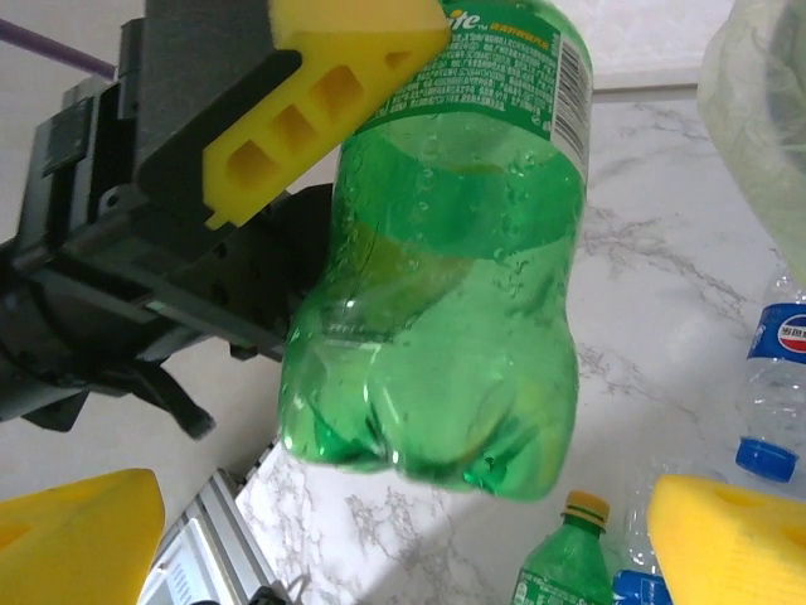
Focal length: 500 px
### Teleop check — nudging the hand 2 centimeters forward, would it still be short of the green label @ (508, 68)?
Yes

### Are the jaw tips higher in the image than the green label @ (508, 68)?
No.

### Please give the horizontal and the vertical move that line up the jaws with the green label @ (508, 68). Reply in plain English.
2.0 centimeters right and 7.4 centimeters up, then it's aligned.

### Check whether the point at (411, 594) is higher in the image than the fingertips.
No.

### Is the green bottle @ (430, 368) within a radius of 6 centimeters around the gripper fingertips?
Yes

